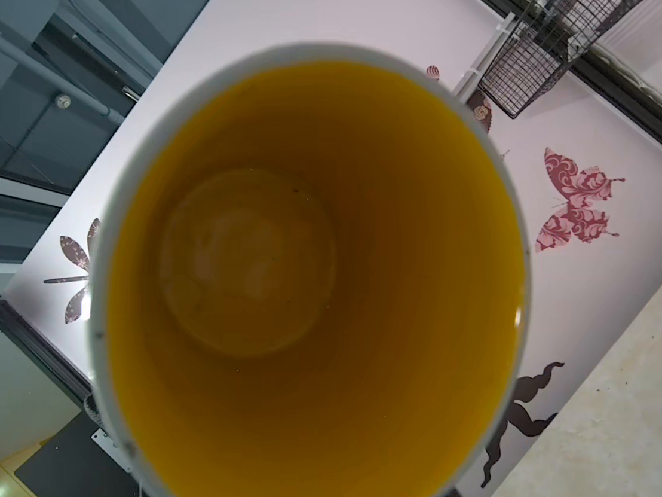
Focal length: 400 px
> how far away is point [652, 417] from the camera in this shot
(in m) A rough figure will do. Tell me briefly.
It's 0.47 m away.
> what depth is point [606, 111] at
(in m) A rough figure will do. Tell me briefly.
Its depth is about 0.72 m.
> What's the camera's distance to point [500, 462], in m? A rough figure will do. Tell me briefly.
0.70 m or so.
> Compute the depth of point [611, 230] in camera coordinates. (in m) A rough figure will do. Tell me briefly.
Close to 0.71 m.
> Compute the depth of point [646, 378] in camera coordinates. (in m) A rough figure will do. Tell me briefly.
It's roughly 0.52 m from the lens.
> What's the depth to point [636, 128], in m? A rough figure will do. Tell me briefly.
Its depth is about 0.71 m.
